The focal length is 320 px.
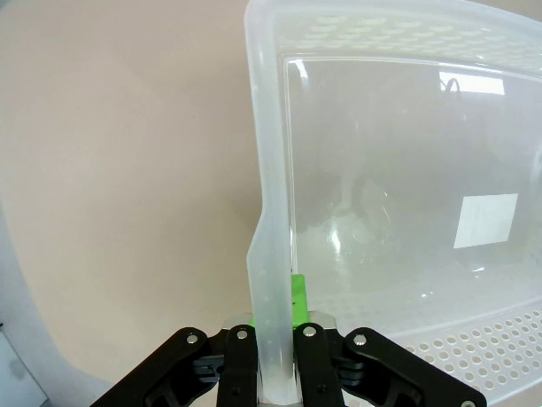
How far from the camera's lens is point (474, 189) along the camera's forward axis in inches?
8.15

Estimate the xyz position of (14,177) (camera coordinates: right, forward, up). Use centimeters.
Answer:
(-35.3, 34.1, 3.8)

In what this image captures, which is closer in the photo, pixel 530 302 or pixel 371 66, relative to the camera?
pixel 371 66

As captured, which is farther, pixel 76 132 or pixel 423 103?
pixel 76 132

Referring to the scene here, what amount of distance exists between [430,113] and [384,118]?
0.034 meters

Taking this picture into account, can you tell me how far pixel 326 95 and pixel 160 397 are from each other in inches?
7.72

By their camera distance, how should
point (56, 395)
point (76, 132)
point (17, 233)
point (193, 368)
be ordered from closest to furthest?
point (193, 368) < point (76, 132) < point (17, 233) < point (56, 395)

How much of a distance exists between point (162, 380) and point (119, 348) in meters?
0.367

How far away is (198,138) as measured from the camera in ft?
0.835

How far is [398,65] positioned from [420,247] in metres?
0.136

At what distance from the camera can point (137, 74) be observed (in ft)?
0.823

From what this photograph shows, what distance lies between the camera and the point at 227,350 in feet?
0.333

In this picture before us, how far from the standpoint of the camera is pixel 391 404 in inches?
3.49

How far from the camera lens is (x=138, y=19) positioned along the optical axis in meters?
0.235

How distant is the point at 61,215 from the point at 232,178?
235mm

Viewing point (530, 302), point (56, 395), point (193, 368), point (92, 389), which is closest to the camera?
point (193, 368)

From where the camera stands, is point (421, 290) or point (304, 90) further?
point (421, 290)

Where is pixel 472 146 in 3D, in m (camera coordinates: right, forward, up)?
(0.146, 0.198, 0.042)

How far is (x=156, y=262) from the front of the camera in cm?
30.6

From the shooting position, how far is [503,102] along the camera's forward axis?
0.183 m

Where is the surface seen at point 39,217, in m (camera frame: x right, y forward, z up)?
(-0.304, 0.344, -0.017)

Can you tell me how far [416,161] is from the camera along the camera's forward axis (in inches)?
8.25

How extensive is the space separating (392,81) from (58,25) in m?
0.339
